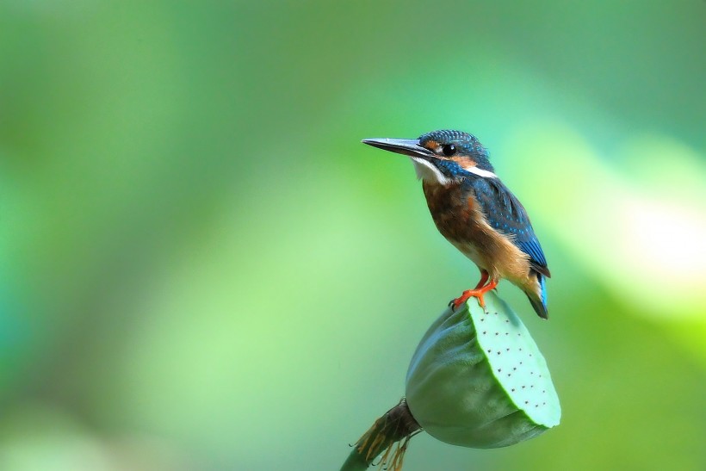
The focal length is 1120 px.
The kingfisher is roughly 5cm across.
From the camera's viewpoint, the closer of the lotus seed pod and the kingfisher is the lotus seed pod.
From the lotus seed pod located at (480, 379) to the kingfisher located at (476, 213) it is 16cm.
